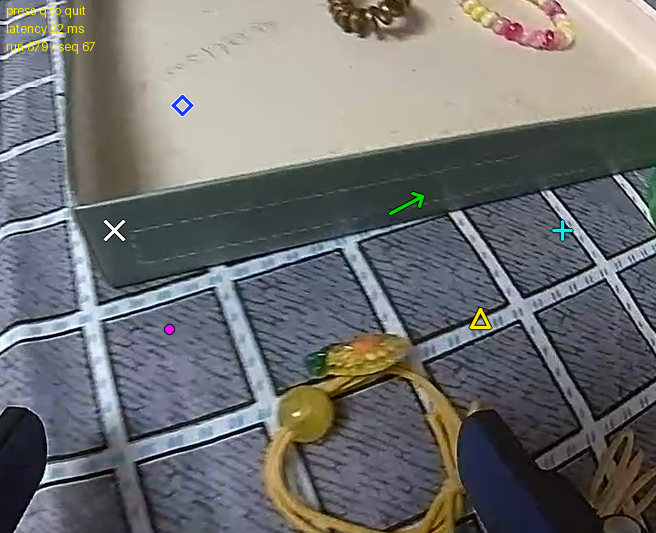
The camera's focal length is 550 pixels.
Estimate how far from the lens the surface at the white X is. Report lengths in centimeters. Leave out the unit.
13.1
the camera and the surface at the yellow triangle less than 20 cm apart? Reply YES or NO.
YES
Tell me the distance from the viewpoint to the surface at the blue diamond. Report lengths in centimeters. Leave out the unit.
19.5
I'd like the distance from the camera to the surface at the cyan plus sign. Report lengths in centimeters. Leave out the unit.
17.6
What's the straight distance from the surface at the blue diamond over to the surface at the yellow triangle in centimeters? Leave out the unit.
13.0
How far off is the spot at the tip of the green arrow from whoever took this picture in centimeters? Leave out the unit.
16.4
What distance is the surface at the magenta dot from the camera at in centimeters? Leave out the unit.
14.4
